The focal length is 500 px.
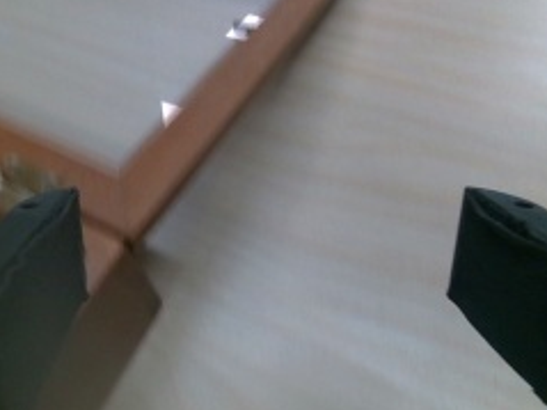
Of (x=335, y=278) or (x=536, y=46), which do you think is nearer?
(x=335, y=278)

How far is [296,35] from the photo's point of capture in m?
0.21

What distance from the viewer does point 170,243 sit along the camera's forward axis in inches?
7.41

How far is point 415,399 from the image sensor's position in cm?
16.1

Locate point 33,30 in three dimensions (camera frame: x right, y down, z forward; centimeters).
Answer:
(-12.9, -9.3, 25.1)

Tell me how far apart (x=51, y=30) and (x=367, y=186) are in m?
0.18

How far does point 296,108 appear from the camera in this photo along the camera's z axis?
21.9 centimetres

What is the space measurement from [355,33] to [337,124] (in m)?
0.06

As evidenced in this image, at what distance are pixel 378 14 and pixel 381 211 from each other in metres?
0.11

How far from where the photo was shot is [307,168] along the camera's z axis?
20.3cm

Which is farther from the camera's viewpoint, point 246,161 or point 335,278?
point 246,161

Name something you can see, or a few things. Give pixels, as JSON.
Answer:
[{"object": "glass lid", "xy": [58, 37]}]

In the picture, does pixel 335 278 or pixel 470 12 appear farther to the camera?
pixel 470 12

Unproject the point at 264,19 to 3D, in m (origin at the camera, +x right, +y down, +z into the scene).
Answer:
(-0.004, -0.081, 0.215)

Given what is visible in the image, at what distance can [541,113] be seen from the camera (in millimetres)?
214

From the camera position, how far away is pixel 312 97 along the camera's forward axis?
22.2 cm

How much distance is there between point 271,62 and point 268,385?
0.12 m

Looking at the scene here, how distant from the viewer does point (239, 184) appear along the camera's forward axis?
7.90 inches
